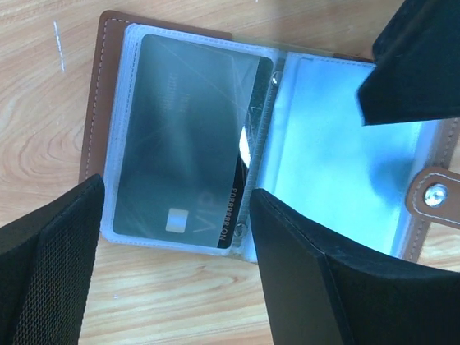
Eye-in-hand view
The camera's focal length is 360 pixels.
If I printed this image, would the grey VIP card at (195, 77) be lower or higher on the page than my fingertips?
Higher.
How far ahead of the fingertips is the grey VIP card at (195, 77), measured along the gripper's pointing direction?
~3.3 centimeters.
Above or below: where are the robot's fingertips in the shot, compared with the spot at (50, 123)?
Below.
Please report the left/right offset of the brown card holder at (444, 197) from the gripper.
Right 10.2 centimeters.
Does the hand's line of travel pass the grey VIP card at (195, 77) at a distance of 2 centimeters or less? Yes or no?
No.
